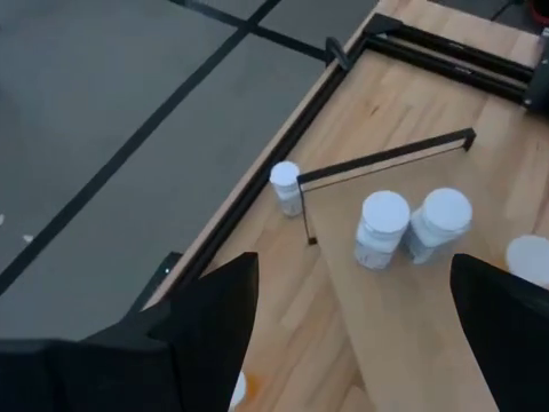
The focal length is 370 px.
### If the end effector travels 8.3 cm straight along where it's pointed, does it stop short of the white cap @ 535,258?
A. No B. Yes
B. Yes

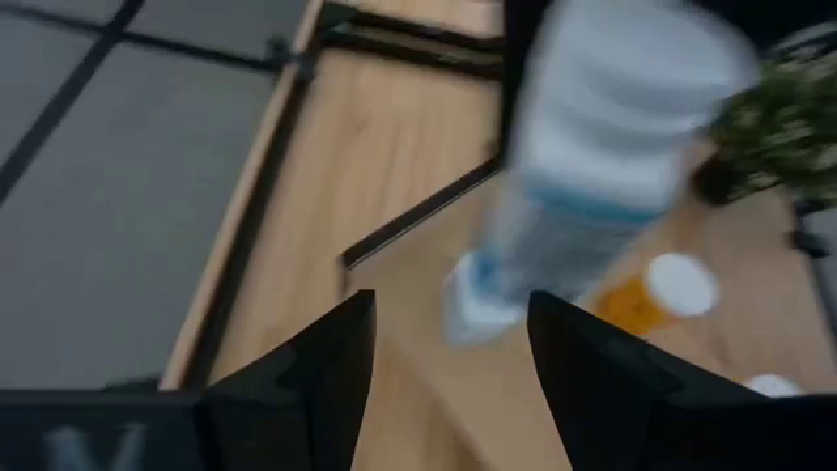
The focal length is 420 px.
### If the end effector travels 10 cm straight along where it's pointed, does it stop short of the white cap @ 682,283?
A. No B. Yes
B. Yes

